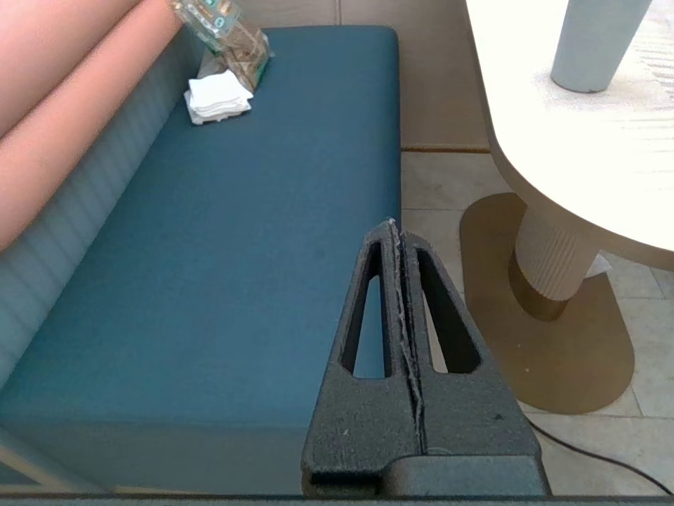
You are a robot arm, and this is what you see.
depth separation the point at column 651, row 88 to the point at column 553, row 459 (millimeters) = 429
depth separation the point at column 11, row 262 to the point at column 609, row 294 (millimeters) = 486
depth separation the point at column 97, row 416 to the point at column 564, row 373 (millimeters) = 385
